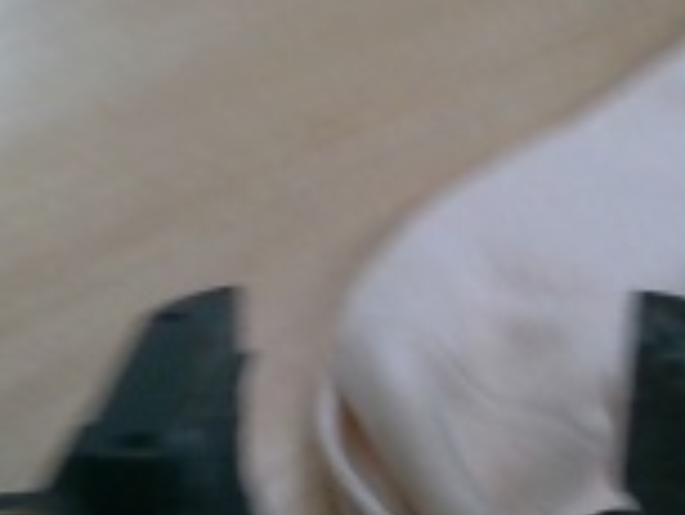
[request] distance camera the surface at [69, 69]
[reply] 17.3 centimeters
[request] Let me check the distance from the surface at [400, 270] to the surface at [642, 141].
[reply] 6.8 centimeters
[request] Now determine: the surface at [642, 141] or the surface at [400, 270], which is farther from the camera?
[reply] the surface at [642, 141]
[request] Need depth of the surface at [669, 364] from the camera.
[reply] 8.8 centimeters
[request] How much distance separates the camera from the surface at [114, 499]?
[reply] 7.2 centimeters
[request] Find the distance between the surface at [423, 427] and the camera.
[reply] 10.4 centimeters
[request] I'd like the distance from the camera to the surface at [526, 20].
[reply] 20.6 centimeters
